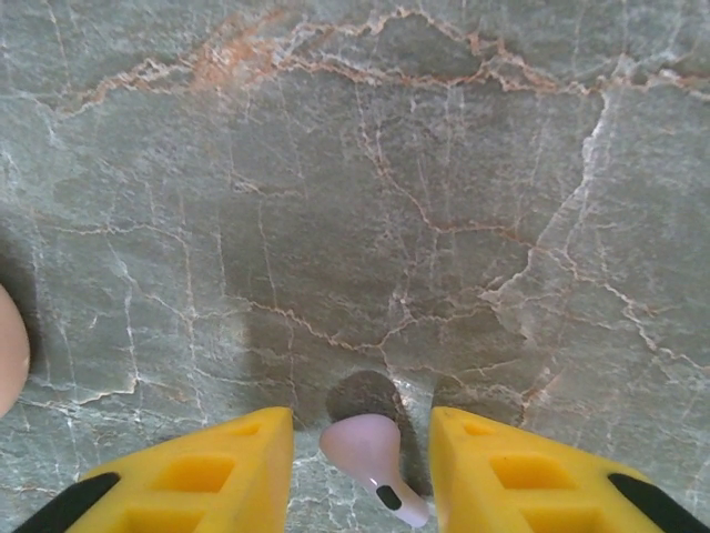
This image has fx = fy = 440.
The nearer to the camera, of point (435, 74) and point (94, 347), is point (435, 74).
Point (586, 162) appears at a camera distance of 2.8 inches.
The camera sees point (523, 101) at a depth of 2.8 inches.
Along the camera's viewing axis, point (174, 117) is 3.1 inches out.
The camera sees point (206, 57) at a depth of 2.9 inches.
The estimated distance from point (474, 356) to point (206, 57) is 2.9 inches.
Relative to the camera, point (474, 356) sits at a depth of 3.4 inches.
